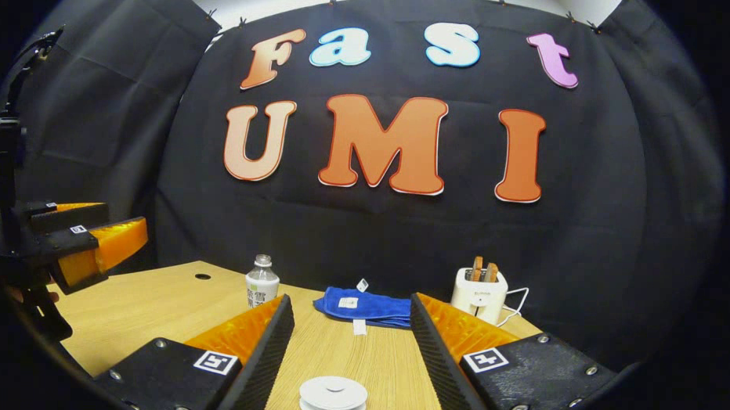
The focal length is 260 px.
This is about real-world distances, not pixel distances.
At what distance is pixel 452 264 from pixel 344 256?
30.3cm

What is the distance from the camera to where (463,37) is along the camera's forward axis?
620 millimetres

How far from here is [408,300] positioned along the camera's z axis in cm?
63.3

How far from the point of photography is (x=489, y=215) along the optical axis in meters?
0.601

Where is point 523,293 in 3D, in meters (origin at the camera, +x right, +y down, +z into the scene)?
(0.468, 0.301, 0.582)

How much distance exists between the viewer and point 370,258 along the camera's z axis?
2.237ft

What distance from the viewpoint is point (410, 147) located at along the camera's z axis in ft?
2.076

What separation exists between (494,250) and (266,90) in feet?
3.040

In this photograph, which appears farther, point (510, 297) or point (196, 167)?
point (196, 167)

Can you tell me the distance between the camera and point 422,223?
2.109 ft

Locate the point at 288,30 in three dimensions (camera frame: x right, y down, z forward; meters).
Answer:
(-0.307, -0.817, 0.758)

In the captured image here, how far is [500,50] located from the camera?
0.587m

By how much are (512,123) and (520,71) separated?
238mm

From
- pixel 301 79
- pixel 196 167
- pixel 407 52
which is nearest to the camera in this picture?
pixel 407 52

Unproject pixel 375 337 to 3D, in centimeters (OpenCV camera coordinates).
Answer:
(2.8, 33.5, 48.2)

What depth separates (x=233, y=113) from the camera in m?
0.756

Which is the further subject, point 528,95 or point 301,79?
point 301,79

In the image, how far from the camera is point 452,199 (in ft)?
2.035

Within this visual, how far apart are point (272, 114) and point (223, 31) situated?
32.03 inches

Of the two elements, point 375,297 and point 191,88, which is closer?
point 375,297

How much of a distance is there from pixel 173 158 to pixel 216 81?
0.416 m

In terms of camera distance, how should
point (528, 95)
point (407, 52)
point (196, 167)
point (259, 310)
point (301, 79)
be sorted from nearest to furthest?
point (259, 310) → point (528, 95) → point (407, 52) → point (301, 79) → point (196, 167)

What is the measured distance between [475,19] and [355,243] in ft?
3.326
